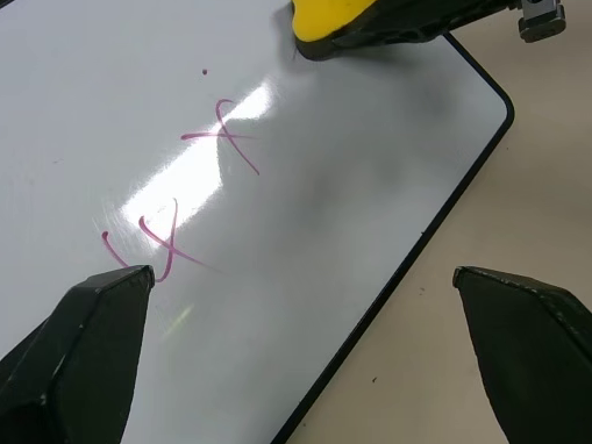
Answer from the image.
the drawings at <171, 241> range from camera	18.6 cm
the surface at <236, 424> ↔ the drawings at <171, 241> distance	7.8 cm
the surface at <299, 38> distance from lens	20.6 cm
measured depth of the surface at <546, 317>	7.4 cm
the surface at <321, 256> camera depth	21.2 cm
the surface at <492, 367> ↔ the surface at <546, 317> distance	2.1 cm
